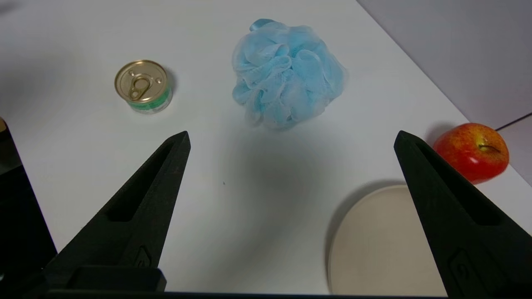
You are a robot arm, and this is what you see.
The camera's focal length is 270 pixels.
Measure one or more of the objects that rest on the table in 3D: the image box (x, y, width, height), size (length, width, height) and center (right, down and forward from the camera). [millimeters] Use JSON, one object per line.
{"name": "blue mesh bath sponge", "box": [232, 19, 115, 110], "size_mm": [124, 101, 120], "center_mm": [17, -78, 351]}
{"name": "small tin can", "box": [115, 60, 57, 54], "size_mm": [63, 62, 44], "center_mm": [-162, -79, 367]}

